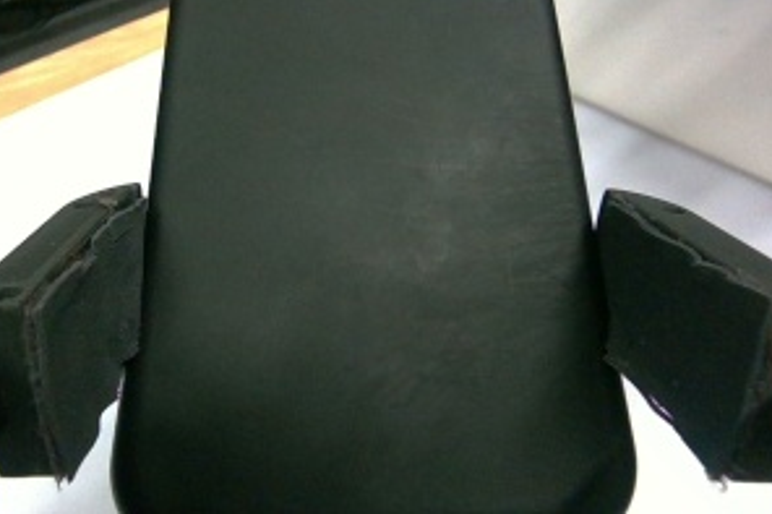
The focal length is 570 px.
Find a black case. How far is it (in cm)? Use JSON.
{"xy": [371, 374], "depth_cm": 7.8}
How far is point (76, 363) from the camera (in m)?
0.07
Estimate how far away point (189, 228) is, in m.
0.08
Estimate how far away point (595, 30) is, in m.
0.30
